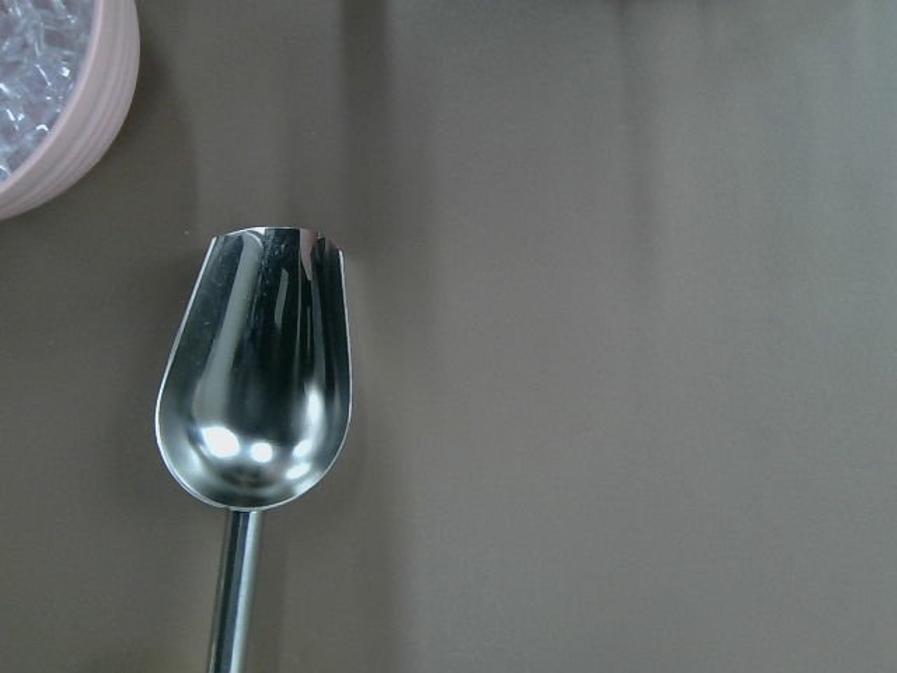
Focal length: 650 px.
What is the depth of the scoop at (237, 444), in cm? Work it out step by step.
Real size ≈ 9.0 cm
Edges: (156, 417), (324, 473)
Size in pixels = √((324 − 156)² + (473 − 417)²) = 177 px
Depth = focal length × real size ÷ size in pixels = 650 × 9.0 ÷ 177 = 33.1 cm
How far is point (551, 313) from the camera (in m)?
0.358
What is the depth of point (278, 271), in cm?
34.5
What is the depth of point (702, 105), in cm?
35.2
